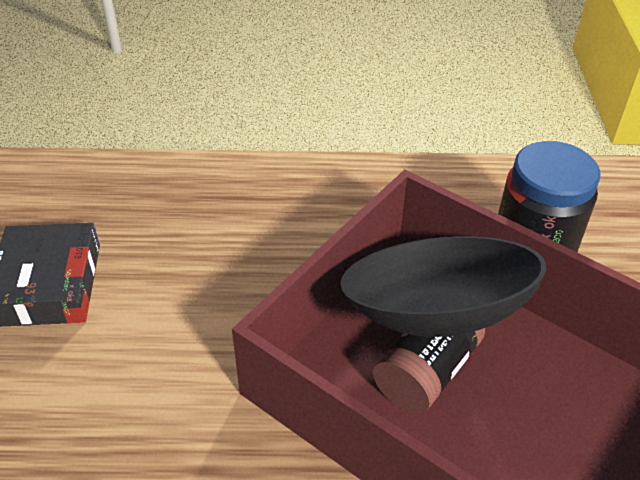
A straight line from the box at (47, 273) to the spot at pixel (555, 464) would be 39.1cm long.
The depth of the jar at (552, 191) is 53.4cm.
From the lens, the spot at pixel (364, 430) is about 44.8cm away.
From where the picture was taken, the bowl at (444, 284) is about 54.8cm away.
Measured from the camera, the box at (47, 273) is 57.7cm away.
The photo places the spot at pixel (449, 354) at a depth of 51.1cm.
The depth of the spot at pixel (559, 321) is 57.4cm.
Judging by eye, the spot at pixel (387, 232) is 60.8cm from the camera.
